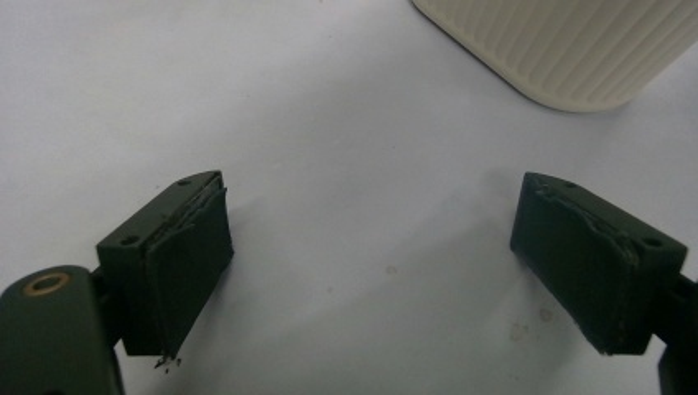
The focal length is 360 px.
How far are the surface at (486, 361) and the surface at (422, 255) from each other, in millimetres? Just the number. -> 30
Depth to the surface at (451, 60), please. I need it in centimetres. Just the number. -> 12.9
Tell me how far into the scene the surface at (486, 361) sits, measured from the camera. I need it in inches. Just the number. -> 3.4
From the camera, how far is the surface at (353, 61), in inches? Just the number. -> 5.0
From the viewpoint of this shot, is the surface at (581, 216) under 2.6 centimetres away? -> No
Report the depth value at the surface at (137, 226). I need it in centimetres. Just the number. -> 6.1
